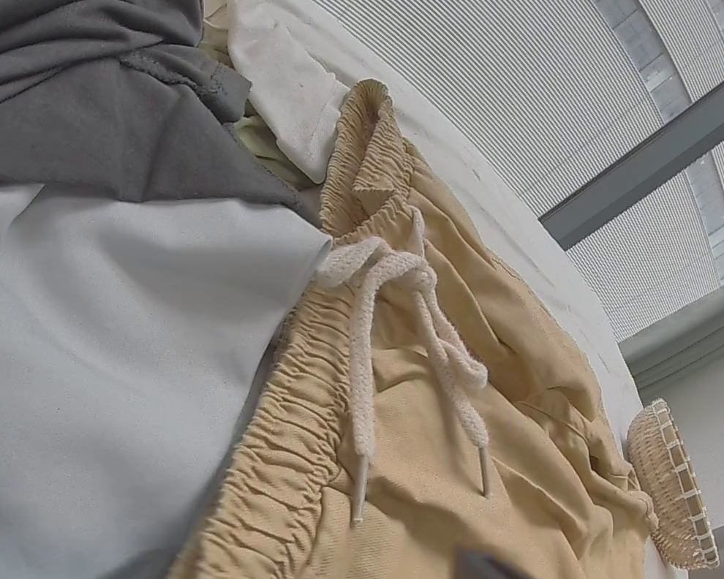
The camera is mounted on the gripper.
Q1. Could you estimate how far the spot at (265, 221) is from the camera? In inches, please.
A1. 4.5 inches

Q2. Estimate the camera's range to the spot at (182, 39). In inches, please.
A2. 5.2 inches

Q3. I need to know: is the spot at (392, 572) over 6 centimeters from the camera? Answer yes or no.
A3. yes

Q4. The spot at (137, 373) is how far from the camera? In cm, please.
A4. 8.3 centimeters

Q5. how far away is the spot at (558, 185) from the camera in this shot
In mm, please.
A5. 1339 millimeters

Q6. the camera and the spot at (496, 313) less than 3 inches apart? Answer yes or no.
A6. no

